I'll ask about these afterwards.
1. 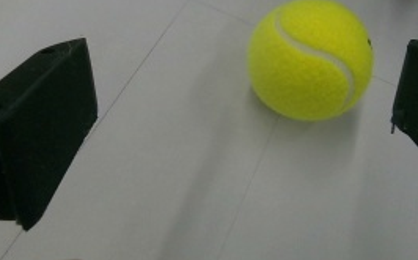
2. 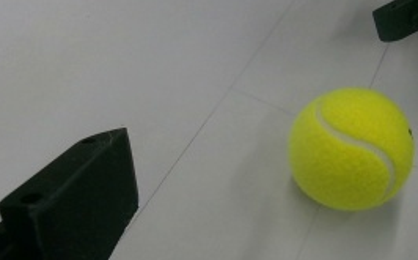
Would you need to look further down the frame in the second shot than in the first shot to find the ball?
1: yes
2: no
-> 1
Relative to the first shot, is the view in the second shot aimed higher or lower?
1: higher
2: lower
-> 1
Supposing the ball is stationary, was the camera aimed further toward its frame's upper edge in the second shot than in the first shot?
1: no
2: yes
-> 2
